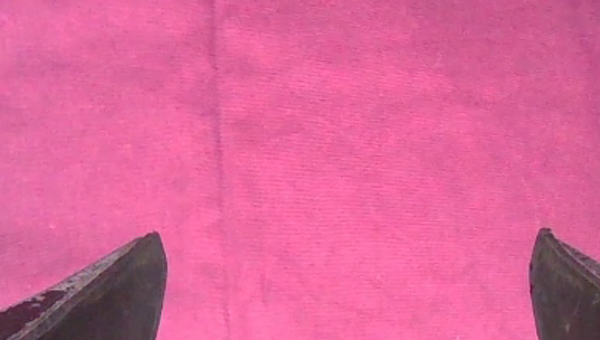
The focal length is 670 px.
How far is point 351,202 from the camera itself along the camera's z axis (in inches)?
10.91

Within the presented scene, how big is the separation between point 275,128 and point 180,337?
0.108 meters

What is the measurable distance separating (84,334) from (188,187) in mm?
180

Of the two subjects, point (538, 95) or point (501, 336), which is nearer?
point (538, 95)

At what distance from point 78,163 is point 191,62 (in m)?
0.067

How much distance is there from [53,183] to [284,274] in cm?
10.6

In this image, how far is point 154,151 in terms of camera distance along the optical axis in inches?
11.17

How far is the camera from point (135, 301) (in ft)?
0.432

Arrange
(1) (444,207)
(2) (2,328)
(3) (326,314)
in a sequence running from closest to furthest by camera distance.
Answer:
(2) (2,328)
(1) (444,207)
(3) (326,314)

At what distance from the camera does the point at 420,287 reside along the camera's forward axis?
0.283 metres

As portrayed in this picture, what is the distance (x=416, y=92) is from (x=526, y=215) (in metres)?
0.068

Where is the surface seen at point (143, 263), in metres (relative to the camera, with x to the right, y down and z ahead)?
(-0.031, 0.019, 0.138)

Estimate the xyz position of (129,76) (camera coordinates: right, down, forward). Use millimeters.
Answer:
(-68, -37, 276)

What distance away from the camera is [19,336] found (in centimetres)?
9.4

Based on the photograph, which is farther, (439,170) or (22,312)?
(439,170)

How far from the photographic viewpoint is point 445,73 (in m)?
0.256

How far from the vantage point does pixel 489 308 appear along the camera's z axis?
281mm

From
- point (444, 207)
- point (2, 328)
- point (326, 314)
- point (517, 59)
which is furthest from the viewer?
point (326, 314)

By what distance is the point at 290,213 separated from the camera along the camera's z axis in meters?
0.282

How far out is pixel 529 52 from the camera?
24.9 cm

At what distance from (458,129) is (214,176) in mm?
102

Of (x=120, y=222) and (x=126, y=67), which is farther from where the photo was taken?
(x=120, y=222)

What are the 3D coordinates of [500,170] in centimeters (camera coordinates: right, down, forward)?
(8.0, 0.0, 26.3)
